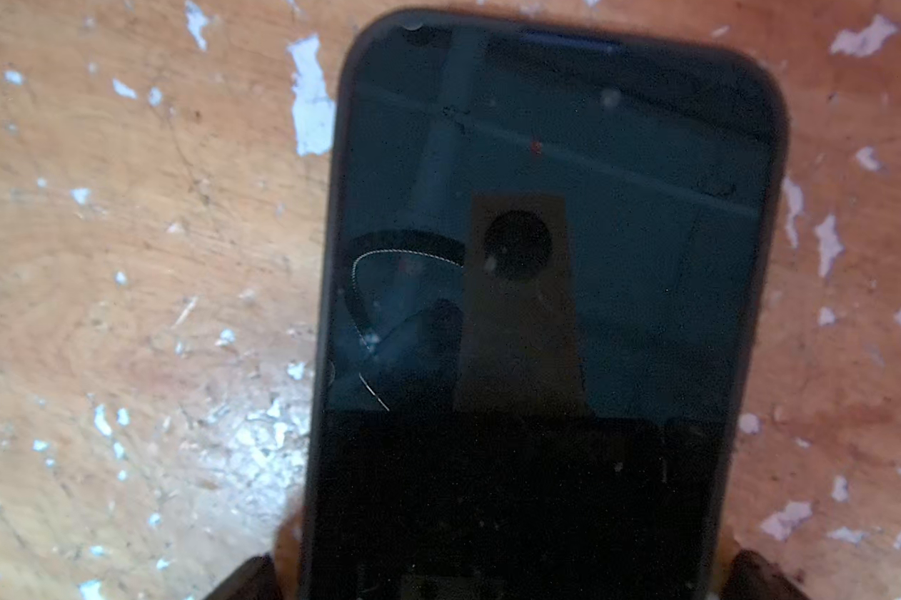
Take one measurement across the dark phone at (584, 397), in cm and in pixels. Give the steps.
Actual size: about 7.9 cm
Endpoints: (317, 373), (736, 412)
Size in the image = sqrt((736 - 317)^2 + (412 - 373)^2) = 421 px
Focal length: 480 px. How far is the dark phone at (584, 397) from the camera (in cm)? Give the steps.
Distance from the camera = focal length * actual size / size in the image = 480 * 7.9 / 421 = 9.0 cm
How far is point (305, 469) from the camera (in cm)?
9.7
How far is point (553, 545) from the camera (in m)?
0.092
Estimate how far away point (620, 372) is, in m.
0.089
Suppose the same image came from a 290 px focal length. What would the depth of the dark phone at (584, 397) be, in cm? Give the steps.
Distance from the camera = focal length * actual size / size in the image = 290 * 7.9 / 421 = 5.4 cm
